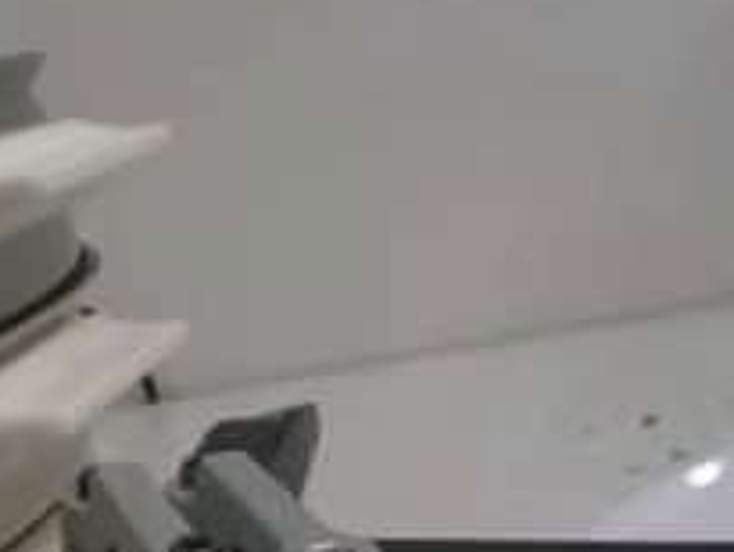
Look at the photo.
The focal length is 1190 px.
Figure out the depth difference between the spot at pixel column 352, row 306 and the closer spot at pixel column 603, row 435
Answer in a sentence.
Compared with the spot at pixel column 603, row 435, the spot at pixel column 352, row 306 is farther from the lens by 164 mm.
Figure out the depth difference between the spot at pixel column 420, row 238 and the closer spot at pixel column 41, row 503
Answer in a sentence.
Compared with the spot at pixel column 41, row 503, the spot at pixel column 420, row 238 is farther from the lens by 342 mm.
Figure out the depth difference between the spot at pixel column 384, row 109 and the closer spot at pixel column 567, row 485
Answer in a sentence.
Compared with the spot at pixel column 567, row 485, the spot at pixel column 384, row 109 is farther from the lens by 165 mm.
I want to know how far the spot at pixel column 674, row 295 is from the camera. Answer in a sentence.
The spot at pixel column 674, row 295 has a depth from the camera of 663 mm.
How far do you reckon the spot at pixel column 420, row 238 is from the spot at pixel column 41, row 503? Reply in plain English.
Straight-line distance, the spot at pixel column 420, row 238 to the spot at pixel column 41, row 503: 372 mm.
